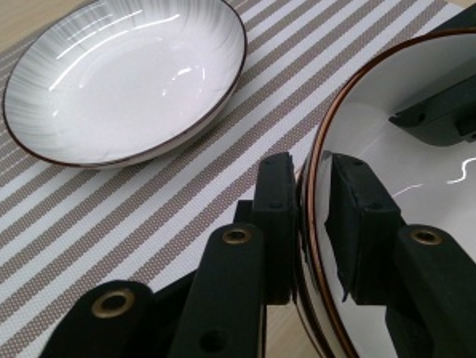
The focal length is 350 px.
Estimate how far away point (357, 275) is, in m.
0.073
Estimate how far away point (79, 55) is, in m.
0.295
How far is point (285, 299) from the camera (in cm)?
7.7
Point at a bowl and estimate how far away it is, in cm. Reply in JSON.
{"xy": [122, 82], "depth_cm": 28.0}
